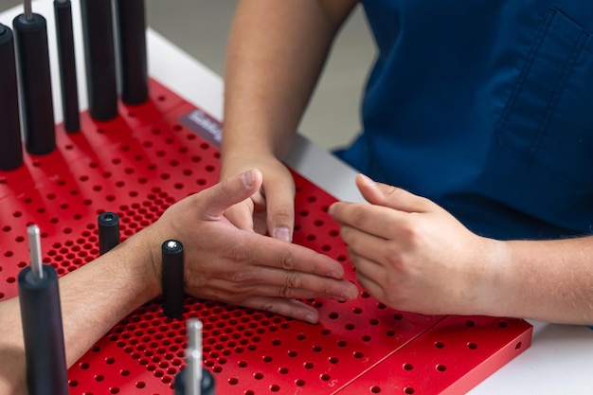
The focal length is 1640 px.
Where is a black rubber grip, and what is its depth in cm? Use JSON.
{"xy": [35, 83], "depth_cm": 153.3}
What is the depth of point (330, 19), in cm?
168.4
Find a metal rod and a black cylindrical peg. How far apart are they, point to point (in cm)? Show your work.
Metal rod: pixel (35, 251), depth: about 119.5 cm
Black cylindrical peg: pixel (172, 278), depth: about 140.5 cm
Gap across the image: about 8.9 cm
Depth gap = 140.5 - 119.5 = 21.0 cm
Straight-line distance = sqrt(gap across the image^2 + depth gap^2) = sqrt(8.9^2 + 21.0^2) = 22.8 cm
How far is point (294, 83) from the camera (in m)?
1.65
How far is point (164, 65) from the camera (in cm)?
172.8
